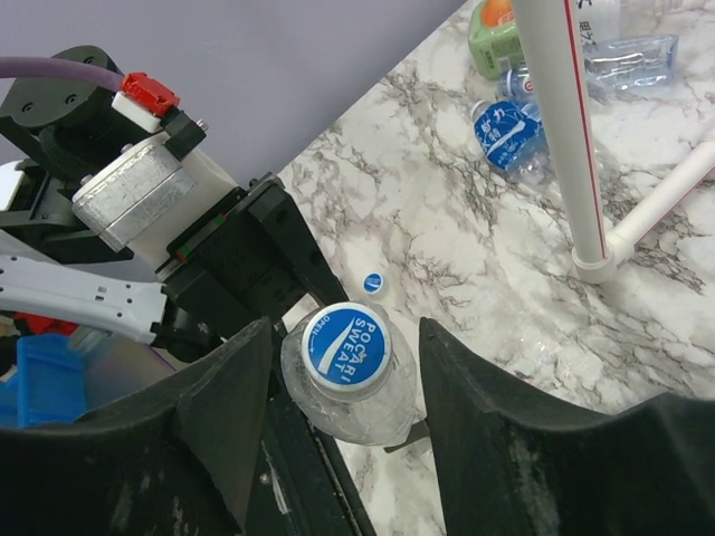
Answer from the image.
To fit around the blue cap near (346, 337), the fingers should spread 2.8 centimetres.
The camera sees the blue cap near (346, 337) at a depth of 13.9 centimetres.
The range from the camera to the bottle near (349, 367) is 13.6 centimetres.
